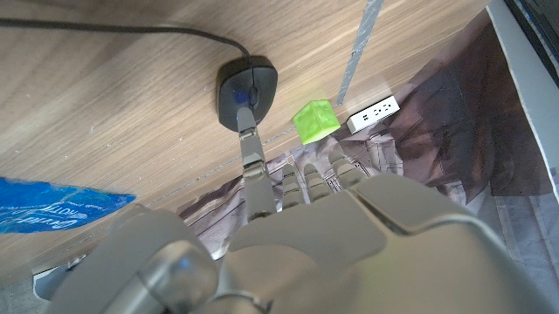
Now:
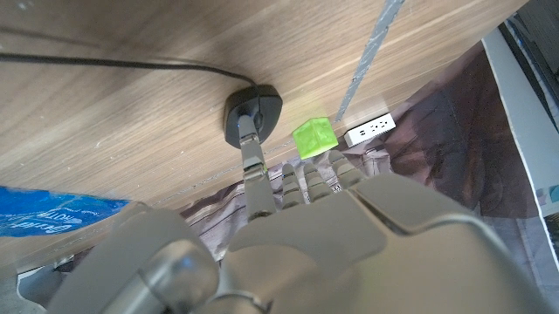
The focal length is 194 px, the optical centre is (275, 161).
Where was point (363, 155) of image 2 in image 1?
[367, 141]
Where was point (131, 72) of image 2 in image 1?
[115, 40]
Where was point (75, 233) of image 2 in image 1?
[84, 230]
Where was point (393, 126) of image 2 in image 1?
[397, 108]
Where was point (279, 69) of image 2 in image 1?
[272, 39]
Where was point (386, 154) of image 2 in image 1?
[391, 139]
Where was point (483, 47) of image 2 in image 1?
[489, 18]
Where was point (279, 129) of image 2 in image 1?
[279, 113]
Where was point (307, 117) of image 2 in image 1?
[307, 99]
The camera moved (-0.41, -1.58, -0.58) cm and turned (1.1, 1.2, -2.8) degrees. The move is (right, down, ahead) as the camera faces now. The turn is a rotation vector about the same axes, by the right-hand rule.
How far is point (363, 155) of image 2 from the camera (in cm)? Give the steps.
Same point in image 1: (367, 141)
Lens distortion: small
Without the rotation = (367, 141) rotated by (-1.1, -1.2, 2.8) degrees = (363, 149)
Parallax in y = 149 - 155 = -6 px, too small to triangulate
Depth: about 67.5 cm
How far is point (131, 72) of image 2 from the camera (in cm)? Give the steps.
Same point in image 1: (115, 40)
Lens distortion: small, but non-square pixels can throw off triangulation
Depth: about 11.2 cm
